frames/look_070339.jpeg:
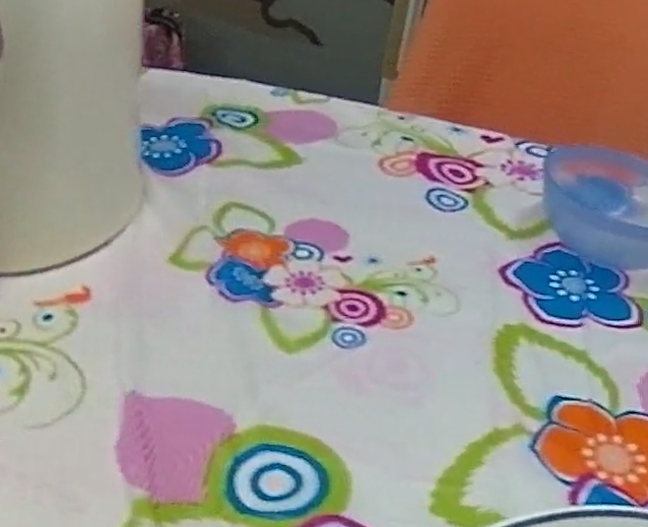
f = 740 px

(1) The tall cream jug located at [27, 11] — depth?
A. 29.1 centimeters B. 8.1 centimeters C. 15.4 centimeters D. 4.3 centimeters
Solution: A. 29.1 centimeters
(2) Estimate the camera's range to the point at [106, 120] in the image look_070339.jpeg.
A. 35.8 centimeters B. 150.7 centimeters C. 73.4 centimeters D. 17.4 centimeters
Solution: A. 35.8 centimeters
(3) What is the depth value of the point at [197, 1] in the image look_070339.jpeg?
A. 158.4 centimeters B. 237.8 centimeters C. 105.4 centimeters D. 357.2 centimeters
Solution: A. 158.4 centimeters
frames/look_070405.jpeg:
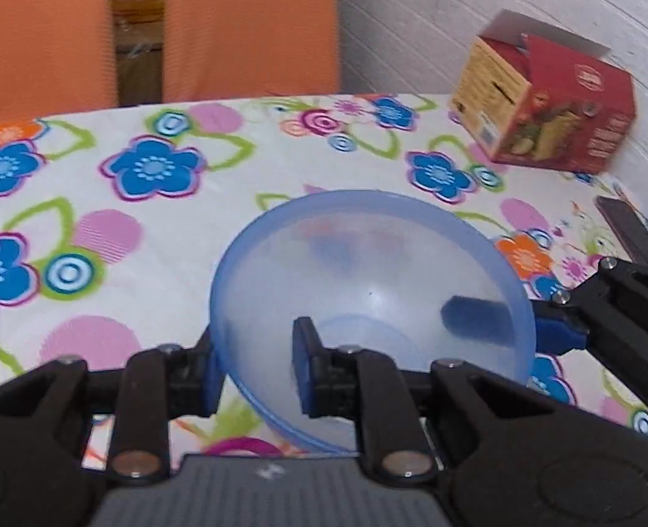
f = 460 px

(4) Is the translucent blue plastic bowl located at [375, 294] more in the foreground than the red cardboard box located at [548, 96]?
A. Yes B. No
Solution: A. Yes
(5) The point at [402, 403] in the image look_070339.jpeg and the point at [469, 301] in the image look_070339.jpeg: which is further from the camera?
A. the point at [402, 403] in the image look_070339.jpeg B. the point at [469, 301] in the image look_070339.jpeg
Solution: B. the point at [469, 301] in the image look_070339.jpeg
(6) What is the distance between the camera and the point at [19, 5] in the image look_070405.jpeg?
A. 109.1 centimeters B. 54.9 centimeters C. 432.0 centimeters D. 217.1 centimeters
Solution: B. 54.9 centimeters
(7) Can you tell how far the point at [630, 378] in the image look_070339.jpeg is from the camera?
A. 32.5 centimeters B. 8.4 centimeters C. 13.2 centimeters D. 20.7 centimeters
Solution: A. 32.5 centimeters
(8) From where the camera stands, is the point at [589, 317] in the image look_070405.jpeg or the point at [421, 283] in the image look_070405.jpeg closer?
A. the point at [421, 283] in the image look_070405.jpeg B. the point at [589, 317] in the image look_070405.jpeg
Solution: B. the point at [589, 317] in the image look_070405.jpeg
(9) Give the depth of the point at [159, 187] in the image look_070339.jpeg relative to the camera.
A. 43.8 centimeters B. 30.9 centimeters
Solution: A. 43.8 centimeters
